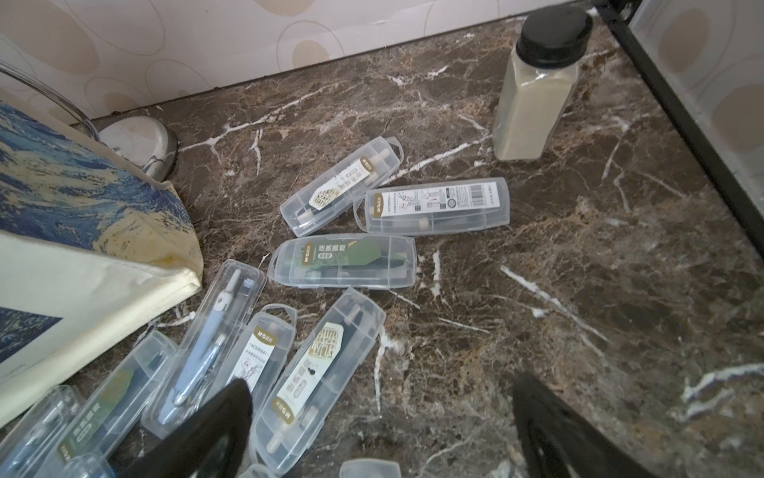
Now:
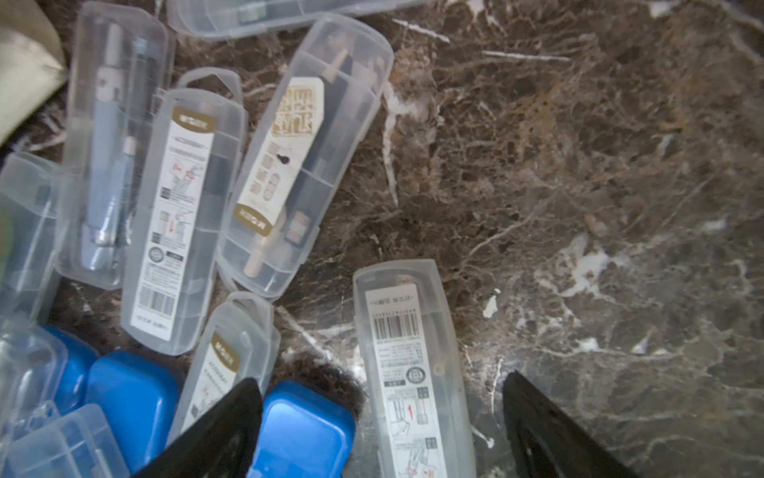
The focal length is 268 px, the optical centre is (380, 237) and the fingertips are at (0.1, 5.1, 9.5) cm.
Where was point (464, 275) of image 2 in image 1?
out of view
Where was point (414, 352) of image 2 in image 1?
out of view
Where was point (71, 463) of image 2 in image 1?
out of view
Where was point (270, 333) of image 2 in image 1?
out of view
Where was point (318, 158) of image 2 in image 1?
[333, 373]
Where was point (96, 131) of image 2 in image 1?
[204, 328]
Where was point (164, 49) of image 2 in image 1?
[260, 284]
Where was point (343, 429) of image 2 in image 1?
out of view
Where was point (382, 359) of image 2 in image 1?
out of view
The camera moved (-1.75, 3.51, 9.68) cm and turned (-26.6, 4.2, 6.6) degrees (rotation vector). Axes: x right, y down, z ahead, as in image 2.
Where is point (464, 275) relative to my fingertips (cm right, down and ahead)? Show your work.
Match in image 1: out of view, so can't triangulate
Depth by eye ≈ 13.6 cm
Right of the camera = (x − centre x) × depth ÷ focal length = (464 − 380) × 13.6 ÷ 268 = 4.3 cm
Down from the camera = (y − centre y) × depth ÷ focal length = (275 − 237) × 13.6 ÷ 268 = 1.9 cm
From the fingertips = (right, down, depth) − fingertips = (4.3, 1.9, 13.6) − (0.1, 5.1, 9.5) = (4.2, -3.2, 4.1) cm
Between the fingers? no
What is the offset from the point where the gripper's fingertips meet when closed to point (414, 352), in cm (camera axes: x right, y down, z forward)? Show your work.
Match in image 1: out of view, so can't triangulate
Depth by eye ≈ 12.5 cm
Right of the camera ≈ 1.6 cm
Down from the camera ≈ 5.0 cm
From the fingertips = (right, down, depth) − fingertips = (1.6, 5.0, 12.5) − (0.1, 5.1, 9.5) = (1.5, -0.1, 3.0) cm
Between the fingers? no
